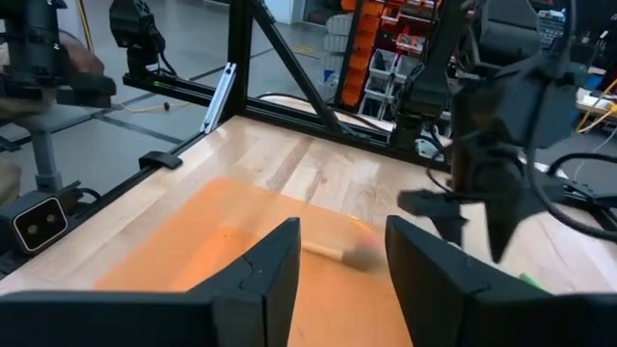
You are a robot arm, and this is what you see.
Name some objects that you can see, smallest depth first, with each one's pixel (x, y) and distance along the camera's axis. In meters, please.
1. black camera: [30, 225], 0.296 m
2. orange mat: [336, 305], 0.322 m
3. wooden handled brush: [365, 255], 0.386 m
4. clear plastic bin: [384, 71], 2.133 m
5. orange storage bin: [367, 23], 2.234 m
6. orange storage bin: [362, 40], 2.294 m
7. clear plastic bin: [372, 106], 2.314 m
8. orange storage bin: [360, 60], 2.369 m
9. clear plastic bin: [339, 24], 2.427 m
10. orange storage bin: [354, 80], 2.433 m
11. orange storage bin: [350, 99], 2.501 m
12. clear plastic bin: [334, 43], 2.576 m
13. clear plastic bin: [332, 62], 2.671 m

